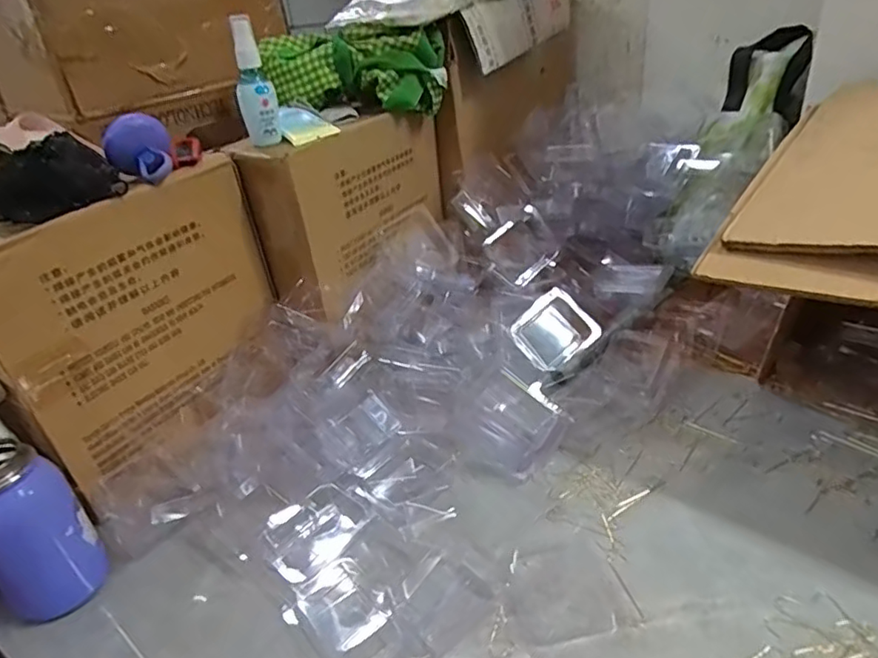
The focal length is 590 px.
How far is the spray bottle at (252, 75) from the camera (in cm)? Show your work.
Edge pixels: (236, 14), (269, 146)
True size ≈ 13.9 cm
Size in pixels = √((269 − 236)² + (146 − 14)²) = 136 px
Depth = focal length × true size / size in pixels = 590 × 13.9 / 136 = 60.3 cm
